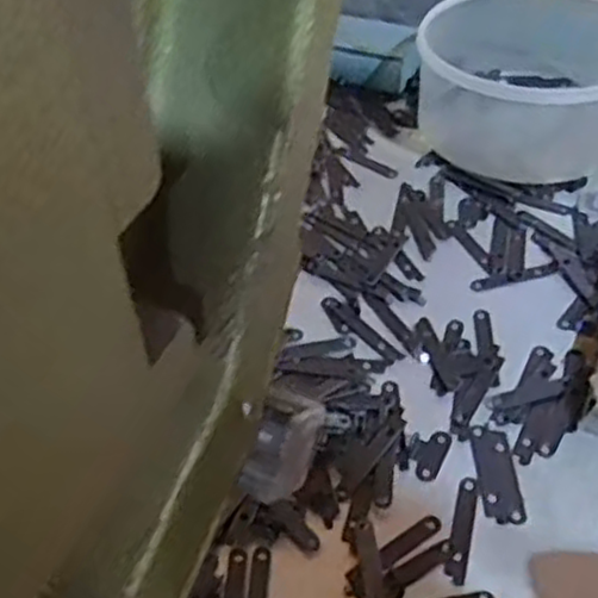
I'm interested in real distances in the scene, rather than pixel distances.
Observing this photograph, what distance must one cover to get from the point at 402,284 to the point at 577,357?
0.101 meters

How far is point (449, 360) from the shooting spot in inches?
17.46

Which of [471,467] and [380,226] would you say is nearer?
[471,467]

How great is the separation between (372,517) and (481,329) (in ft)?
0.422

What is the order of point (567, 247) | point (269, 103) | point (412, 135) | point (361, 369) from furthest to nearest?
point (412, 135)
point (567, 247)
point (361, 369)
point (269, 103)

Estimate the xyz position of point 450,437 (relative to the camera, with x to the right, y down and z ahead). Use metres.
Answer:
(0.073, 0.067, 0.411)

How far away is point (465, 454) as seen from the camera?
40.6cm

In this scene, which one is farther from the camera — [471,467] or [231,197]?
[471,467]

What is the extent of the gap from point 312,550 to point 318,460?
4.5cm

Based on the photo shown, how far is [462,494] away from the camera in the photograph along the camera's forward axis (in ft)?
1.283

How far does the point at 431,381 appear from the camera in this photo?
0.435m

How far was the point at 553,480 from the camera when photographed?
1.298 ft

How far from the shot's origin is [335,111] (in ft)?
1.989

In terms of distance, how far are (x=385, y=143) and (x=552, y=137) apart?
111 millimetres

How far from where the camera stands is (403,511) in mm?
384

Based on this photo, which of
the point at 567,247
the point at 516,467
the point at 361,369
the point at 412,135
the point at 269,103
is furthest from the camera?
the point at 412,135

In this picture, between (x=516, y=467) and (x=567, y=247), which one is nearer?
(x=516, y=467)

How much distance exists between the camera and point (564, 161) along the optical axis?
1.953 ft

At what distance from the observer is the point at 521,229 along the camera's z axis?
522 millimetres

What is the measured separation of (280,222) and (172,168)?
0.024 meters

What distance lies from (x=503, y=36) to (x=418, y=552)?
43.3cm

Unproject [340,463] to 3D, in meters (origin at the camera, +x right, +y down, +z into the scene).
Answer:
(0.019, 0.078, 0.401)

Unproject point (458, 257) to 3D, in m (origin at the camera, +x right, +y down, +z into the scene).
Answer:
(0.092, -0.024, 0.502)
